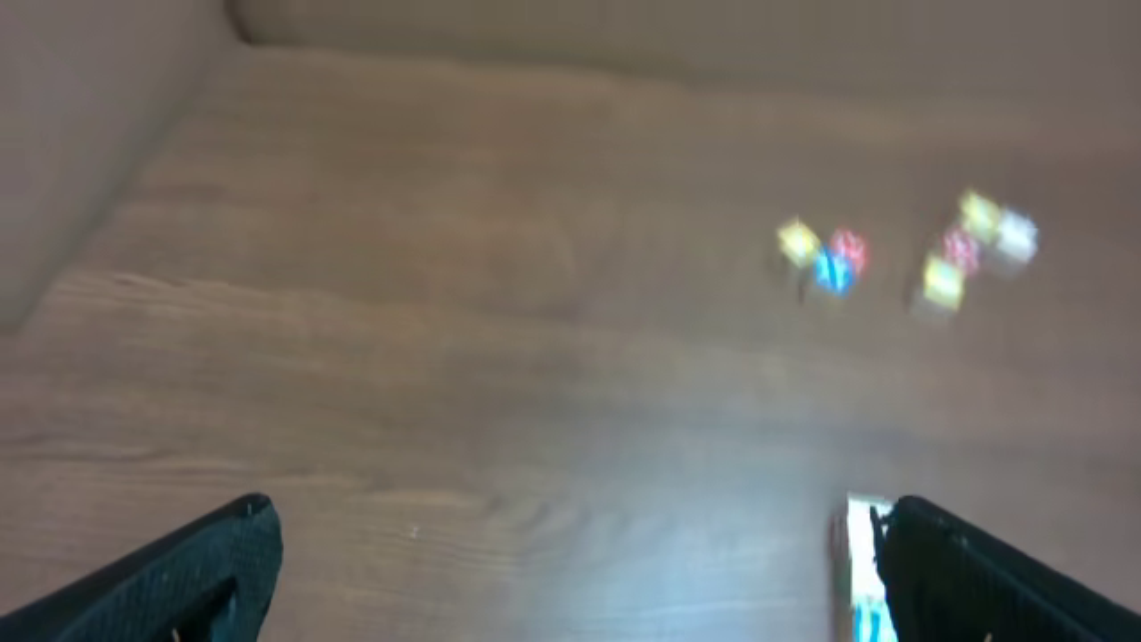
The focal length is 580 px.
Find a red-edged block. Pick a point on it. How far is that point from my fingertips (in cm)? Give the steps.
Where the fingertips would meet: at (566, 527), depth ≈ 9.5 cm
Red-edged block: at (960, 243), depth ≈ 53.2 cm
Forward = object depth - fingertip depth = 53.2 - 9.5 = 43.7 cm
Right of the fingertips ≈ 36.0 cm
Down from the fingertips ≈ -10.7 cm
Distance = √(forward² + right² + down²) = √(43.7² + 36.0² + (-10.7)²) = 57.6 cm
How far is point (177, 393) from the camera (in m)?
0.480
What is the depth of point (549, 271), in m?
0.550
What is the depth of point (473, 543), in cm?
41.7
